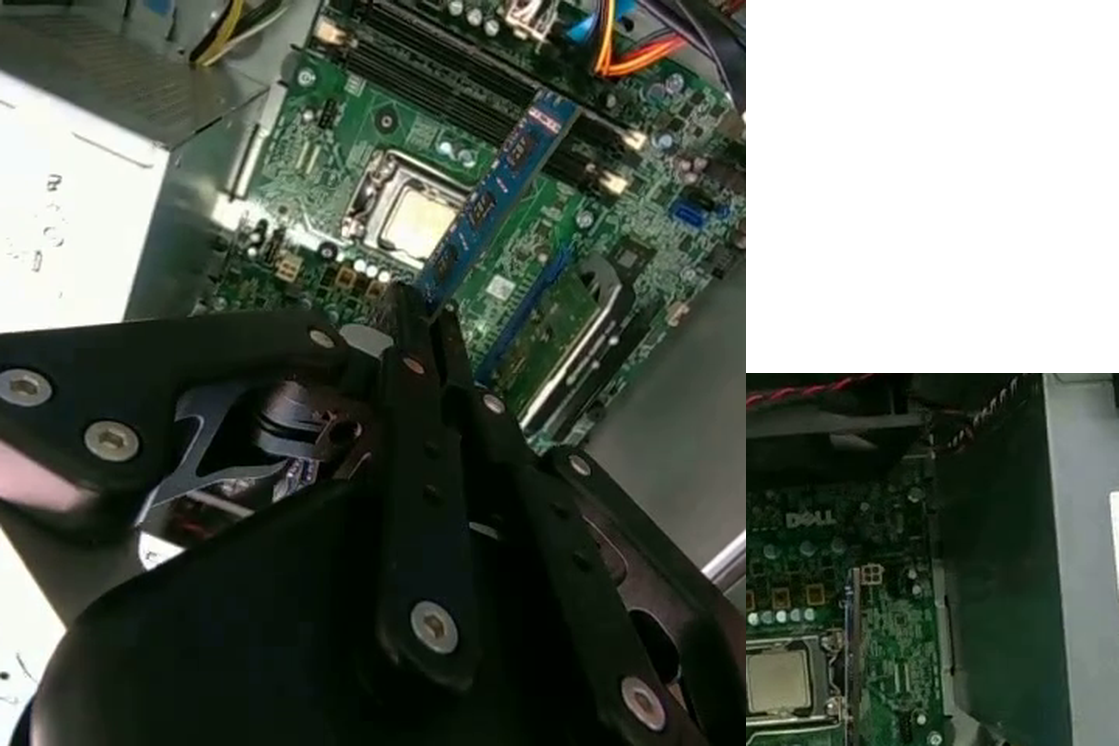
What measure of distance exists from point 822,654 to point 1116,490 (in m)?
0.174

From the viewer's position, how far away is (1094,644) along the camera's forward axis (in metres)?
0.214

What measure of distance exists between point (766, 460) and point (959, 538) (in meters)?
0.122

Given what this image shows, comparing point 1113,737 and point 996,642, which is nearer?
point 1113,737

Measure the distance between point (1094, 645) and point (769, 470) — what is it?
13.7 cm

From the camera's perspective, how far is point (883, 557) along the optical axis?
1.129 ft

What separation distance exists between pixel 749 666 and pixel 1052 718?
164 mm

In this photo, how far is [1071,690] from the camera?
212 millimetres

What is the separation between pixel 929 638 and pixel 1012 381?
0.506ft

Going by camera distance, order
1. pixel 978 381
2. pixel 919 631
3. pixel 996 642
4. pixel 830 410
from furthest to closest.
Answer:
pixel 919 631 → pixel 996 642 → pixel 978 381 → pixel 830 410

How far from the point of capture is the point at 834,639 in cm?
33.1

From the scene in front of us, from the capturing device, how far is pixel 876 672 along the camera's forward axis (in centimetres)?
33.9

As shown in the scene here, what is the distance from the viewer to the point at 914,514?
0.350 m

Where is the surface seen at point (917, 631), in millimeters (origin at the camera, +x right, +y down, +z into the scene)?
(-8, 39, 345)

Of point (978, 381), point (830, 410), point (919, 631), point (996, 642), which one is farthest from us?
point (919, 631)

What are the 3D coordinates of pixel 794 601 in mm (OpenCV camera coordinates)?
(-73, 22, 330)

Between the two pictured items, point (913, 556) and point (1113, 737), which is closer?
point (1113, 737)

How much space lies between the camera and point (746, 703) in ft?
1.042

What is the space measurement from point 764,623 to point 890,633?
68 millimetres

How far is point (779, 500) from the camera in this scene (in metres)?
0.333

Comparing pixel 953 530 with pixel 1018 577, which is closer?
pixel 1018 577

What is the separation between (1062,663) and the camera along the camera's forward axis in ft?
0.709

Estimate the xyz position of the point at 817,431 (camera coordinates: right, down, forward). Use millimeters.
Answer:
(-36, -40, 196)
